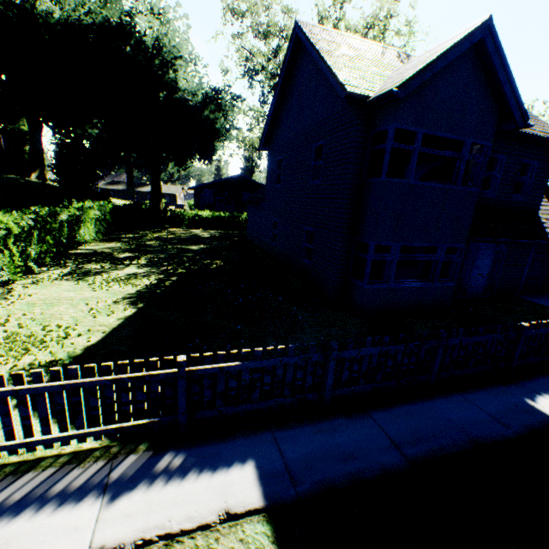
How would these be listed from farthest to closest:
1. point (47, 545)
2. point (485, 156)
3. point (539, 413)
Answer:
point (485, 156), point (539, 413), point (47, 545)

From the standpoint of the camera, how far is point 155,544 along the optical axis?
2.82 m

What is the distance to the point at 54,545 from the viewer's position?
275cm

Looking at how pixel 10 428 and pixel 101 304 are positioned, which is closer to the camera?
pixel 10 428

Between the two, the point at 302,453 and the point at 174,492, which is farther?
the point at 302,453

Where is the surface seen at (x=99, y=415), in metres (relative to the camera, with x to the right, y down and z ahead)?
(-2.46, 1.99, 3.87)

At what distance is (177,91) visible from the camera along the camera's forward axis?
31.4 metres

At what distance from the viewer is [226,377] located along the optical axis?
5672 millimetres

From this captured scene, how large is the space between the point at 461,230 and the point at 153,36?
128ft

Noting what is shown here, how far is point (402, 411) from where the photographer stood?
4980 millimetres

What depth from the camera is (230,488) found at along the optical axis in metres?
3.42

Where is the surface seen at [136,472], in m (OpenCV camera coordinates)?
(-1.77, 2.54, 3.53)

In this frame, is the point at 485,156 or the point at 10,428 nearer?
the point at 10,428

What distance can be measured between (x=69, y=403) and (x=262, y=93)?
36089 mm

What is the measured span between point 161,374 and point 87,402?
1947mm

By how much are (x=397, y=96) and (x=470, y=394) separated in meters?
7.44

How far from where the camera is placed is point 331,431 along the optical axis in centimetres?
442

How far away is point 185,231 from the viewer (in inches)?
1082

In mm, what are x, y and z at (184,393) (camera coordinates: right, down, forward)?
(-1345, 1765, 4078)

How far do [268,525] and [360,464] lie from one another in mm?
1534

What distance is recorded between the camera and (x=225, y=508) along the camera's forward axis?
126 inches

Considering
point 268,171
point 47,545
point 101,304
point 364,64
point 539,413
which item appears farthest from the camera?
point 268,171

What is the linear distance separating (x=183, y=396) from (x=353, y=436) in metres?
2.73
